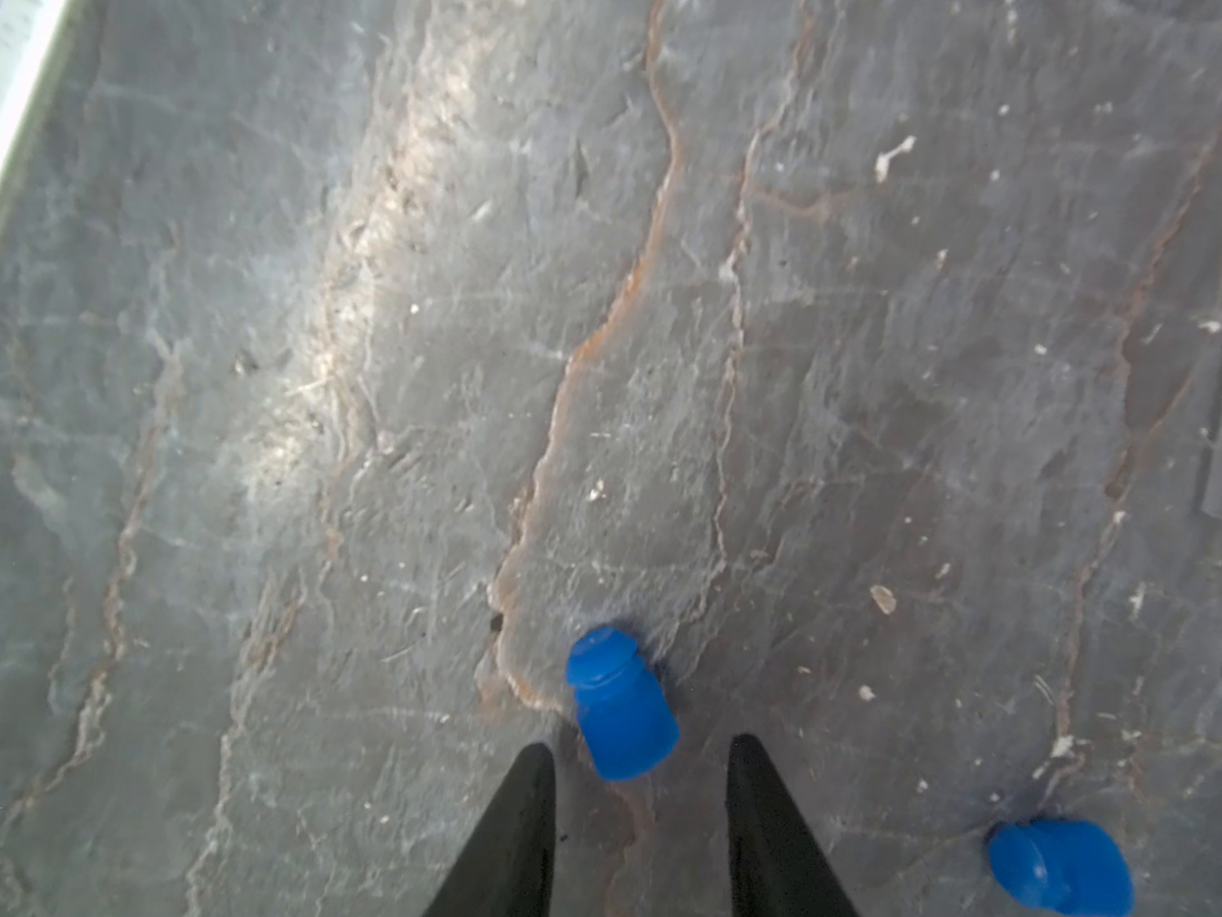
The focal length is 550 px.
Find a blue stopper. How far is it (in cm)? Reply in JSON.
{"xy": [625, 716], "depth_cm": 9.5}
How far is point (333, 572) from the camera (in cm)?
9.8
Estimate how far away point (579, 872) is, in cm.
11.4
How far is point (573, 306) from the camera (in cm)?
9.3
